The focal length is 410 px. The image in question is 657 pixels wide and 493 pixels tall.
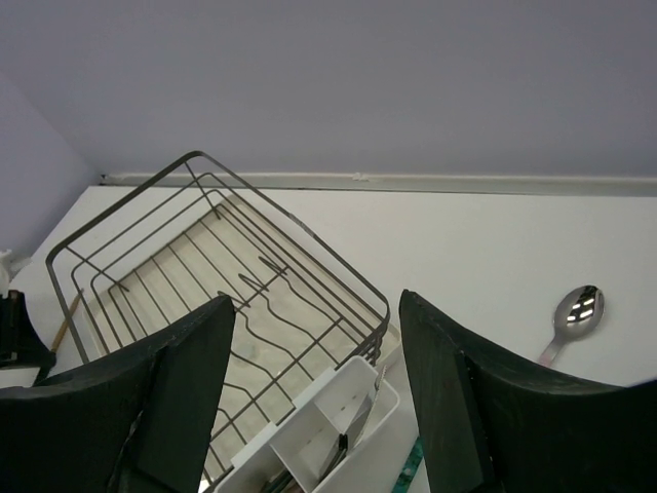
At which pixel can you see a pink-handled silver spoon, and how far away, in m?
(574,311), 0.419 m

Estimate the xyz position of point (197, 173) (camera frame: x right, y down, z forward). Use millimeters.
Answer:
(-261, -150, 795)

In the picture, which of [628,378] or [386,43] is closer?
[628,378]

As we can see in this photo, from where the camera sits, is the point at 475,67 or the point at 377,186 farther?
the point at 377,186

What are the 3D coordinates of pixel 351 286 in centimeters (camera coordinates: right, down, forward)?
(2.7, 4.7, 52.5)

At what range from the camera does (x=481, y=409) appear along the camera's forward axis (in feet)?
0.228

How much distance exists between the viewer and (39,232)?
804 millimetres

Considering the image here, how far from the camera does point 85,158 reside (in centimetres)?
87.6

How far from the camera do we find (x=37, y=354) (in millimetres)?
551

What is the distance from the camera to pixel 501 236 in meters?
0.522

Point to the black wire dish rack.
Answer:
(205, 258)

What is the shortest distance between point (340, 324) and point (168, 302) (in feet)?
0.824

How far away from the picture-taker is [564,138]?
512mm

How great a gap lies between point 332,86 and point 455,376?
1.742 feet

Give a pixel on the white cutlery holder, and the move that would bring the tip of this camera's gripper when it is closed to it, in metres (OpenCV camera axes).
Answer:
(309, 453), offset (-0.015, 0.176, 0.236)

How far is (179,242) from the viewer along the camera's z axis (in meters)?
0.616

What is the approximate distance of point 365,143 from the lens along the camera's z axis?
2.028 ft

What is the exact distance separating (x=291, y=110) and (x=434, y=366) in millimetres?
566

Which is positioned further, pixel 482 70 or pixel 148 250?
pixel 148 250

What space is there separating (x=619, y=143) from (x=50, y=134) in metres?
0.980
